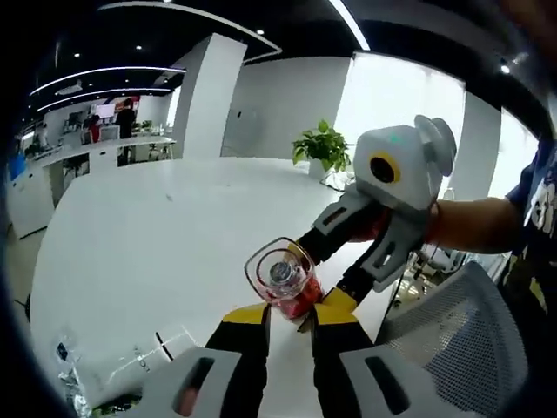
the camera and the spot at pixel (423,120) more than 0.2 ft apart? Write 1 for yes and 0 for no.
1
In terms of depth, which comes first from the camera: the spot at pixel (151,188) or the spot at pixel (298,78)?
The spot at pixel (151,188)
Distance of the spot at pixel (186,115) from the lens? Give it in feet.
6.4 ft
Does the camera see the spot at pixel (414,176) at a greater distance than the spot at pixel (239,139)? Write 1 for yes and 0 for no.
0
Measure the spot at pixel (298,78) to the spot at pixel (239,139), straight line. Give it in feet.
4.8 ft
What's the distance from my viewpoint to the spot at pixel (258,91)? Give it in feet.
8.5 ft
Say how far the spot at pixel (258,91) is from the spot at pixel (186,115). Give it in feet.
4.4 ft
